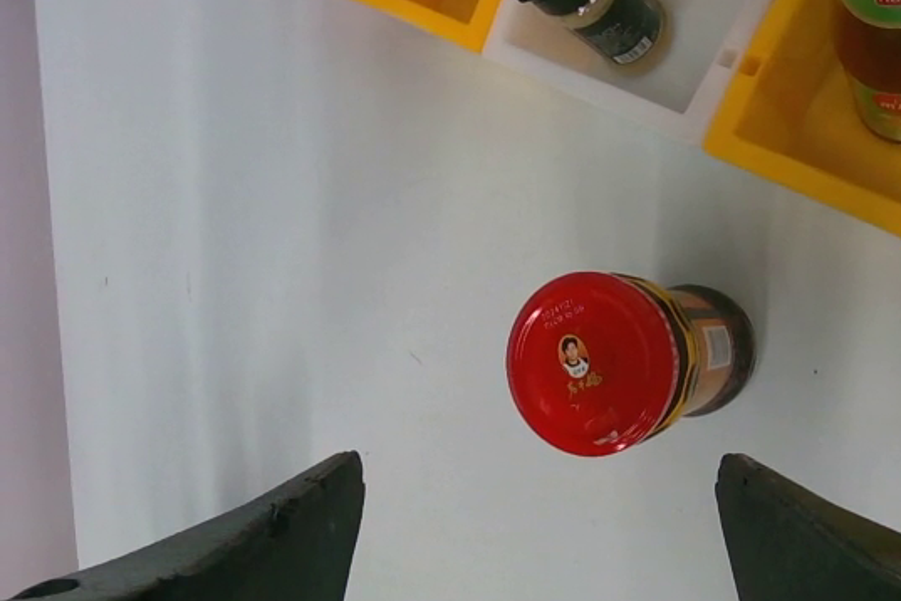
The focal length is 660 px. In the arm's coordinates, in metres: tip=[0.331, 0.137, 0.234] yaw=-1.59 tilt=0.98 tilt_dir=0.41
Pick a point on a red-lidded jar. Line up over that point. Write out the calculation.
Red-lidded jar: at (613, 355)
Going straight down, the gripper lands at: (765, 409)
Offset right in the picture ≈ -0.019 m
Offset up in the picture ≈ 0.027 m
Picture right, in the arm's axes = (cos(yaw), sin(yaw)) = (cos(-1.59), sin(-1.59)) = (-0.019, -1.000)
Picture up, in the arm's axes = (-sin(yaw), cos(yaw)) = (1.000, -0.019)
Move = offset right · picture right + offset up · picture up = -0.019 · (-0.019, -1.000) + 0.027 · (1.000, -0.019) = (0.027, 0.018) m
New position = tip + move = (0.331, 0.137) + (0.027, 0.018) = (0.358, 0.155) m
Distance to move = √(0.027² + 0.018²) = 0.032 m
Lined up before moving (within 0.02 m)? 0.032 ≥ 0.02, so no
